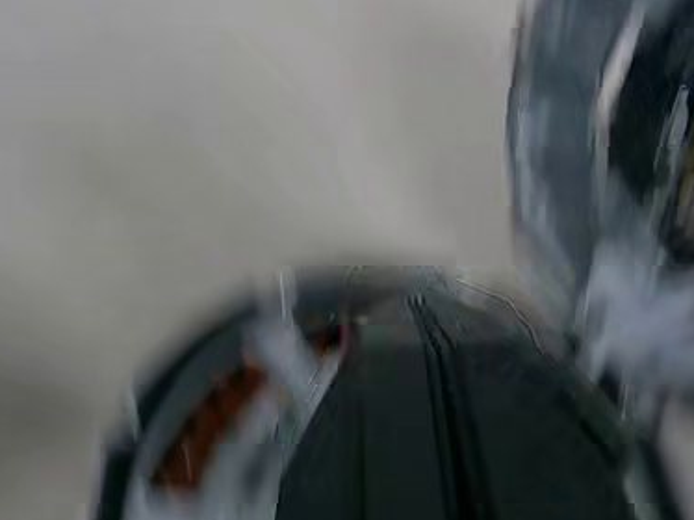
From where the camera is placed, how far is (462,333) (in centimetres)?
8.2

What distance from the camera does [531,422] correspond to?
0.067m

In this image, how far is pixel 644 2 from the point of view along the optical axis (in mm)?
110

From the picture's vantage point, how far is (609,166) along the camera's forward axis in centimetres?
11.5

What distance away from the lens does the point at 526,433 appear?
6.6 cm

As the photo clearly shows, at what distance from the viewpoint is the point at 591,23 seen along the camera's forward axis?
0.366 ft

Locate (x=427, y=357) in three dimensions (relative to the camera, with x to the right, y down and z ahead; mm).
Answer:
(8, 10, 76)

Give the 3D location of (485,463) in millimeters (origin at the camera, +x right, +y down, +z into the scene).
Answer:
(12, 17, 63)

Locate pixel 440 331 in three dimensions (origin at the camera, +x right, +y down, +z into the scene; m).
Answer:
(0.010, 0.008, 0.082)

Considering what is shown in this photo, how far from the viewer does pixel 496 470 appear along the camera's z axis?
6.2cm

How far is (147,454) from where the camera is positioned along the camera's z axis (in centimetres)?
12.7

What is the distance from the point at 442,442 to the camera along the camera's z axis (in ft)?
0.217
